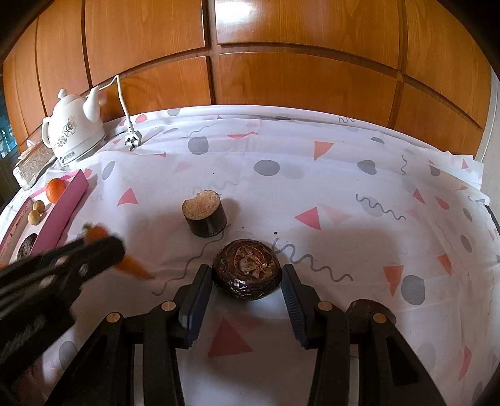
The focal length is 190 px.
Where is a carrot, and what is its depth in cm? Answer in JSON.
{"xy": [96, 233], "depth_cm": 9.8}
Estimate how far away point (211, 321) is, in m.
0.106
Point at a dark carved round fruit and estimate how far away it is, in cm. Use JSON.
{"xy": [247, 269], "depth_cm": 11.1}
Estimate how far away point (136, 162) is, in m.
0.222
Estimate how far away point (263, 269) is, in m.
0.112
